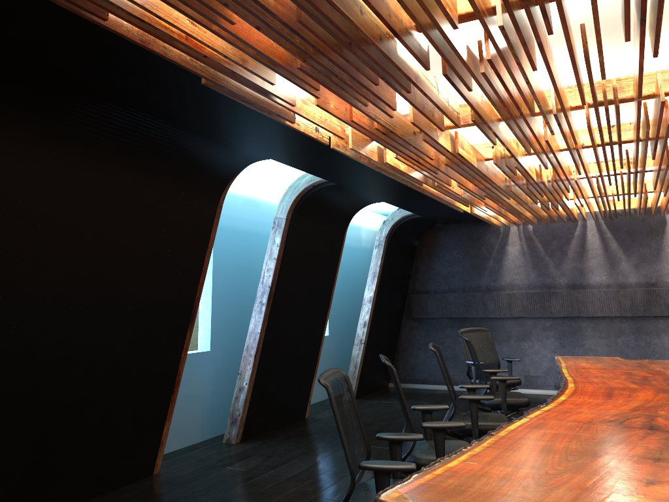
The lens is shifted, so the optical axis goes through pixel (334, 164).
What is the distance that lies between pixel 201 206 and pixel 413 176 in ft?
7.30

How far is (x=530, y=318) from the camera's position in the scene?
33.6 ft

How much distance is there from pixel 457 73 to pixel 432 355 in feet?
28.4

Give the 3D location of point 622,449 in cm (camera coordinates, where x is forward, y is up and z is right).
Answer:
(310, -154, 156)

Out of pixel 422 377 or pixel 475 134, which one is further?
pixel 422 377

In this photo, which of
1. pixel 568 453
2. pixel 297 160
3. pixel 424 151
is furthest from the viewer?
pixel 297 160

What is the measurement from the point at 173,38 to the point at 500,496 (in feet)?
8.35

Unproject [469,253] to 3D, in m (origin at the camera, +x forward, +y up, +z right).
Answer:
(10.96, -1.69, 2.58)

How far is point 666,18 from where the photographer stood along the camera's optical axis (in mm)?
4127

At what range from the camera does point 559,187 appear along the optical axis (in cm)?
690

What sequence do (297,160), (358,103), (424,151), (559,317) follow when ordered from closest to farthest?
(358,103), (424,151), (297,160), (559,317)

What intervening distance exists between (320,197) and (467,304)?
482 cm

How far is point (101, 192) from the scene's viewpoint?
15.2 ft

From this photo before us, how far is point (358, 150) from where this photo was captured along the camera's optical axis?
5.05 meters

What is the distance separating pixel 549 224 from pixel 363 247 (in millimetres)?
3755

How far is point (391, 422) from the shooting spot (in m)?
7.86

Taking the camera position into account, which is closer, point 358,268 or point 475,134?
point 475,134

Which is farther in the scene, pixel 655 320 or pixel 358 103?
pixel 655 320

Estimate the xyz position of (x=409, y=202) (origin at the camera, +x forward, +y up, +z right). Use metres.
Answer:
(8.43, -0.55, 1.11)

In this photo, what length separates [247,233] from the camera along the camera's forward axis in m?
8.39

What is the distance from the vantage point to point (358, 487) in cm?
331

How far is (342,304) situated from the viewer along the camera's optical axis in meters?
10.9

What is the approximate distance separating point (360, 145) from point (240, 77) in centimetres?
195
